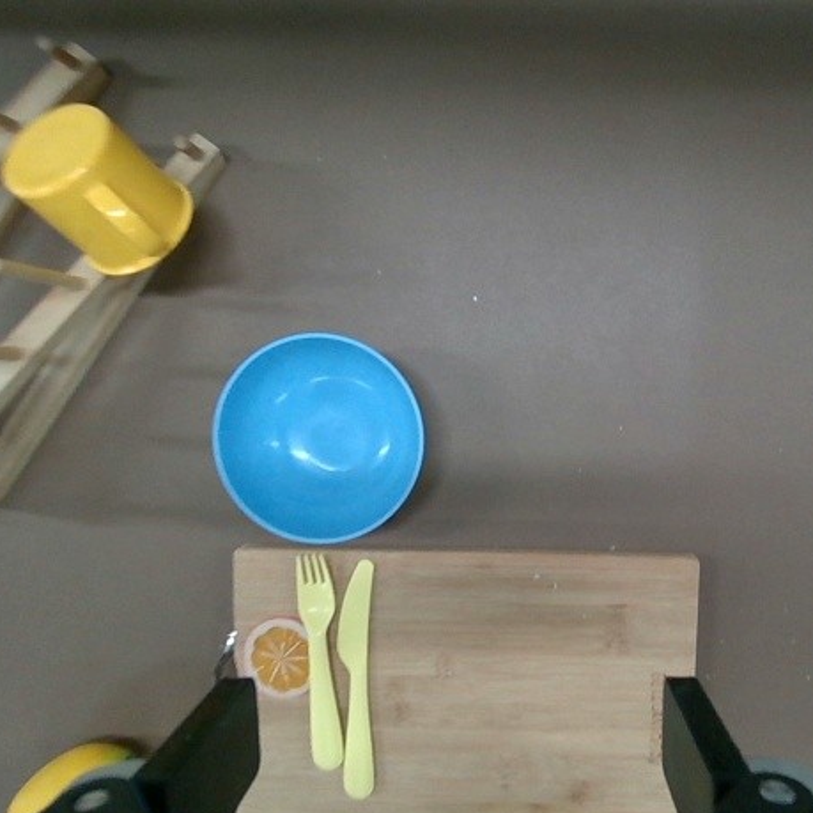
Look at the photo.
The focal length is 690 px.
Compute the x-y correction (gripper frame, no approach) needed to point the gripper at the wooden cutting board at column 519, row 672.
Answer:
right by 2.0 cm and down by 13.6 cm
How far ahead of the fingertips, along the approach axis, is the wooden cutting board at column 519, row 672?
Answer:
31.3 cm
